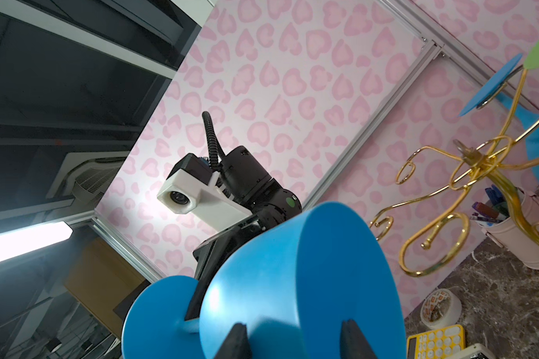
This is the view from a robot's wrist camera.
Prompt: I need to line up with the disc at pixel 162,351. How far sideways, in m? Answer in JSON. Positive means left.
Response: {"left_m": 0.095}

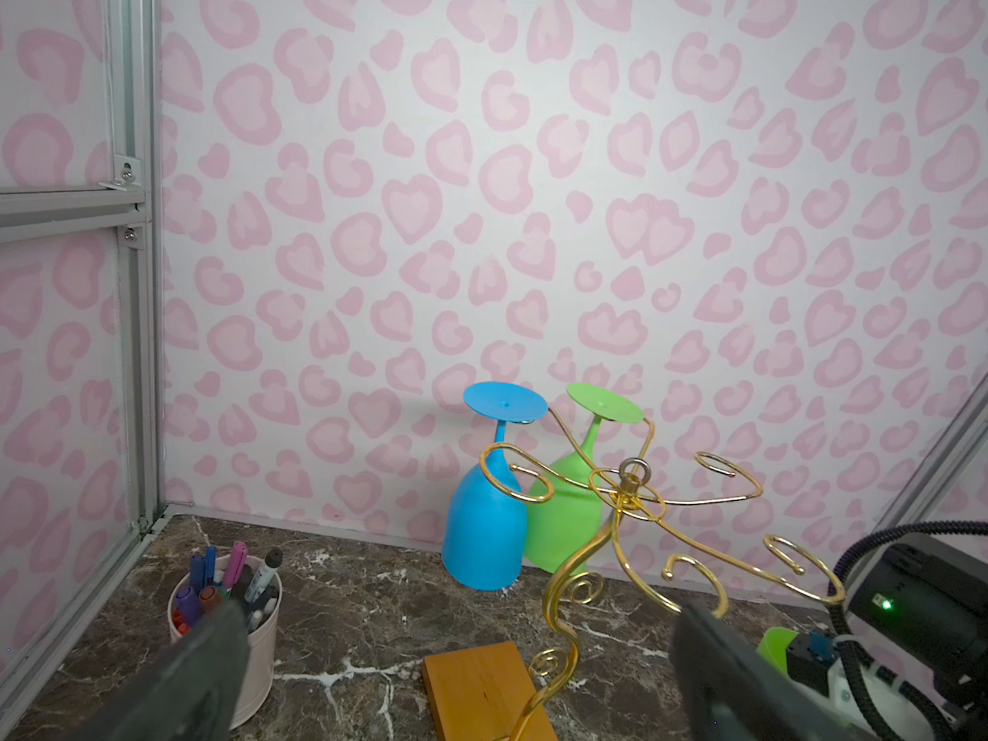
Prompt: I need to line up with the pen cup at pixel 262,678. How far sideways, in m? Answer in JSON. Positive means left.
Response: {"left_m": 0.188}

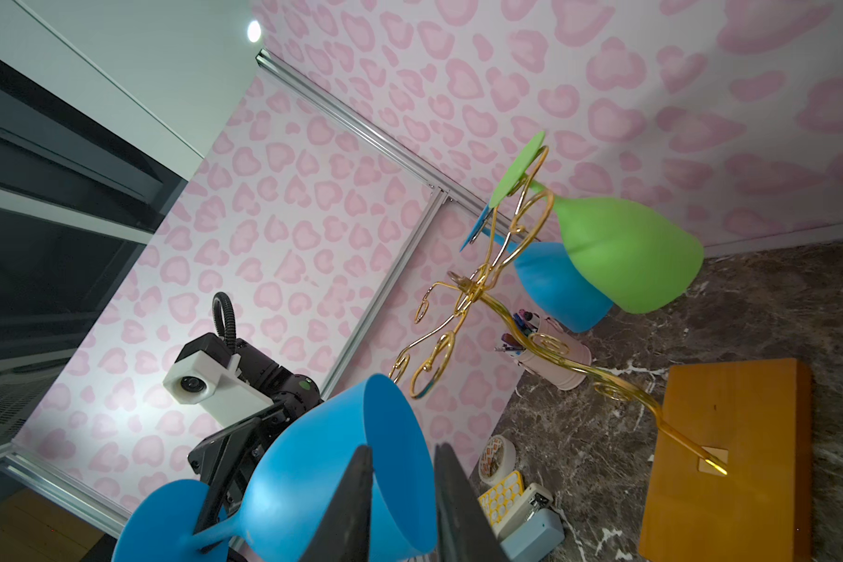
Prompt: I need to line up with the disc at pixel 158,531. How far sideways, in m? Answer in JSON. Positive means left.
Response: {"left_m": 0.148}

